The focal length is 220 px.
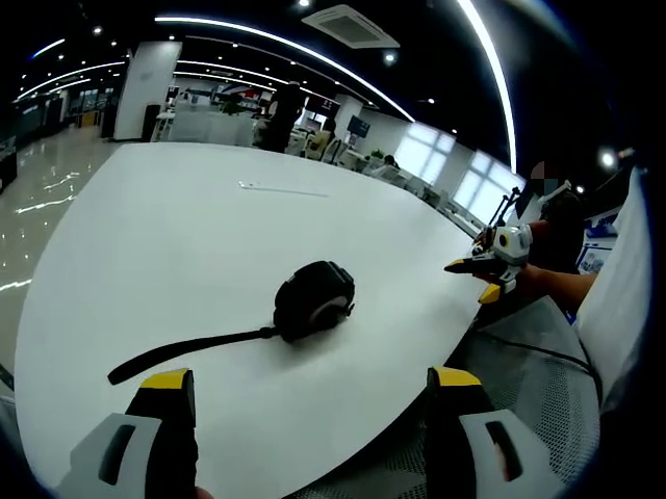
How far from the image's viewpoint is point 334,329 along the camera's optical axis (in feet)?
0.888

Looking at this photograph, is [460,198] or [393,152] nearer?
[460,198]

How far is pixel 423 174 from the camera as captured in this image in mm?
5295

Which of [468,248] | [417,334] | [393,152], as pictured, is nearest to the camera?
[417,334]

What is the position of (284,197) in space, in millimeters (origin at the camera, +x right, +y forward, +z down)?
(-101, 570, -177)

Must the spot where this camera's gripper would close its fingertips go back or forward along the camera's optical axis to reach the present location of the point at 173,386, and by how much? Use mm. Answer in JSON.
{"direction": "back", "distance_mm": 50}

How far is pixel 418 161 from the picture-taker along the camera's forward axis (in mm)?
5307

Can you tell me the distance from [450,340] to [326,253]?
286 mm

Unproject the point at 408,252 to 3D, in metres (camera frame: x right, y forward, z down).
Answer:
(0.245, 0.592, -0.031)

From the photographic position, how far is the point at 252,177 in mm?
610

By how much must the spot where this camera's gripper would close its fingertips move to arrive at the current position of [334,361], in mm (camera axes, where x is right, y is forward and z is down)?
(10, 115, 52)

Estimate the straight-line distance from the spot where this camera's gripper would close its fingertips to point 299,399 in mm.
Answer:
99

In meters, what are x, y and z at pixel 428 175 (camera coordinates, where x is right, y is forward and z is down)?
(2.897, 5.187, -2.398)

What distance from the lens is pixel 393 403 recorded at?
0.204 meters

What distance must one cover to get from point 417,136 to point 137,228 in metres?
6.791

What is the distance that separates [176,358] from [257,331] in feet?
0.310

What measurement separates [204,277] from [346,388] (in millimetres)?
215

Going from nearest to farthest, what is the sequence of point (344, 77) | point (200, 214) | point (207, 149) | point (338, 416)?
point (338, 416), point (200, 214), point (207, 149), point (344, 77)

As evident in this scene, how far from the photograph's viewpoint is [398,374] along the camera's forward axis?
0.242 metres

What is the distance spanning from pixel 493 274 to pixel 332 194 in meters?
0.571

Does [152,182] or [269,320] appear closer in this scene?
[269,320]

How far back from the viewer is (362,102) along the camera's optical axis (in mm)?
5316

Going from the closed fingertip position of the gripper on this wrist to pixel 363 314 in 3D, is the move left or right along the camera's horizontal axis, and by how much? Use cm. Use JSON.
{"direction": "right", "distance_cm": 5.7}

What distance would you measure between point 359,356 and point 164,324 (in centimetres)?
22.4

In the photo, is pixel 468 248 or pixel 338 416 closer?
pixel 338 416

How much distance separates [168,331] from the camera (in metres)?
0.176

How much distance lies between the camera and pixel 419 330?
32.9 centimetres
